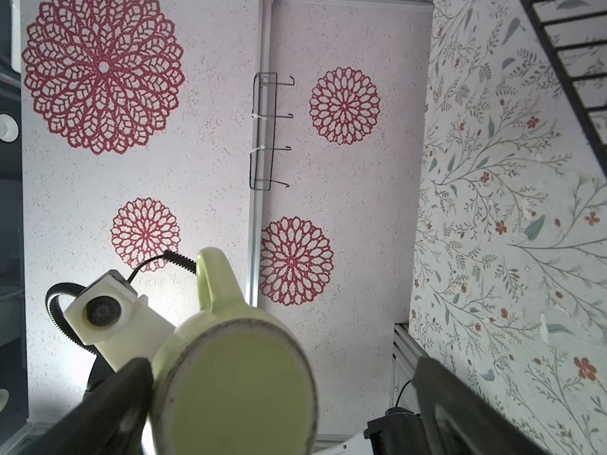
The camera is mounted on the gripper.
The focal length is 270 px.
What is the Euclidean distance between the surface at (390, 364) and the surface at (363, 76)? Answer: Around 67.4cm.
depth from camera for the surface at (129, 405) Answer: Around 8.0cm.
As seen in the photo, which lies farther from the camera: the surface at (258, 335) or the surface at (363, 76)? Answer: The surface at (363, 76).
